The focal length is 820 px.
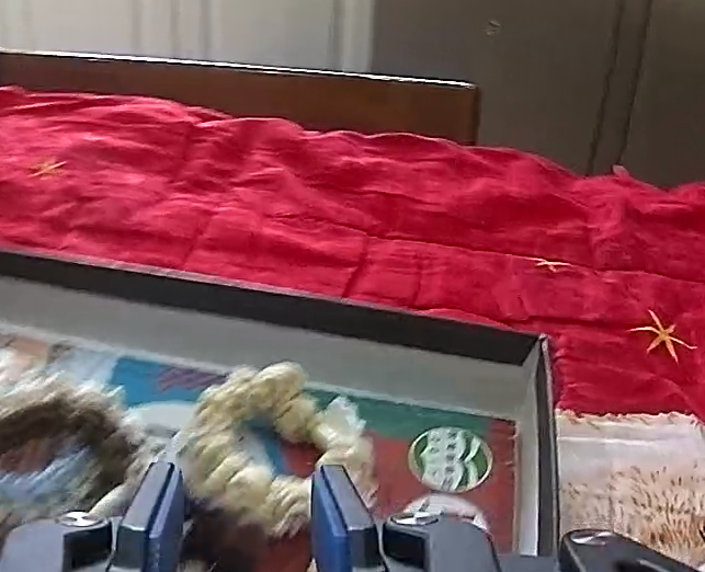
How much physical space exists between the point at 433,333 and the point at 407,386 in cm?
2.3

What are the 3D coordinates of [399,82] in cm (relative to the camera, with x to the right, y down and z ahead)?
(3.6, -14.8, 58.3)

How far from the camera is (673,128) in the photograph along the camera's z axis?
1262mm

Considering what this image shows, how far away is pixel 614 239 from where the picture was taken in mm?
430

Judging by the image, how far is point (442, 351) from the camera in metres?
0.309

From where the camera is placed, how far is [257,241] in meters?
0.404

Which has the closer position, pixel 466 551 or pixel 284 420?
pixel 466 551

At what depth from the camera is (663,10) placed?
117.4cm

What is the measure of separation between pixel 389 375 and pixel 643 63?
1092 mm

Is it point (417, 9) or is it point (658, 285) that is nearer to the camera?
point (658, 285)

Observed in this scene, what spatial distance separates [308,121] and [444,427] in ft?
1.212

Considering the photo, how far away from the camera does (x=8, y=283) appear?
324 millimetres

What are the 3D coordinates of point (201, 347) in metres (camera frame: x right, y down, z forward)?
(-0.059, 0.024, 0.318)

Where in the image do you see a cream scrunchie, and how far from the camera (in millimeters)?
(256, 434), 277 millimeters

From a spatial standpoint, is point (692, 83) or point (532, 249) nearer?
point (532, 249)

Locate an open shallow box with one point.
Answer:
[541, 429]

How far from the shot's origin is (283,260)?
397 mm

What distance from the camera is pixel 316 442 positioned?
275 mm

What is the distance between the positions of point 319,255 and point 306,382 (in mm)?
101
